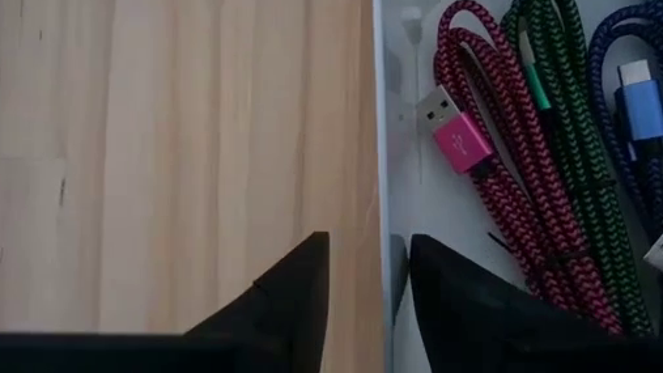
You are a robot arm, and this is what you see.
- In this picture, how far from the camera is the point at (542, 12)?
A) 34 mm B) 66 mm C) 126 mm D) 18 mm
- C)
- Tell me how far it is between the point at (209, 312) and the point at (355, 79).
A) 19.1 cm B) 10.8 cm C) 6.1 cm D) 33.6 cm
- B)
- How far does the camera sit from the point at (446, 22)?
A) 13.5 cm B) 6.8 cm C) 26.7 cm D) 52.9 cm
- A)
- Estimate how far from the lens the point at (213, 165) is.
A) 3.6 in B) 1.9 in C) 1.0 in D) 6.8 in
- D)
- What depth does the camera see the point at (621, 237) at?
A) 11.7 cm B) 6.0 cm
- A)
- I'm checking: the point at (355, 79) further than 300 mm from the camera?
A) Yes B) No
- B)
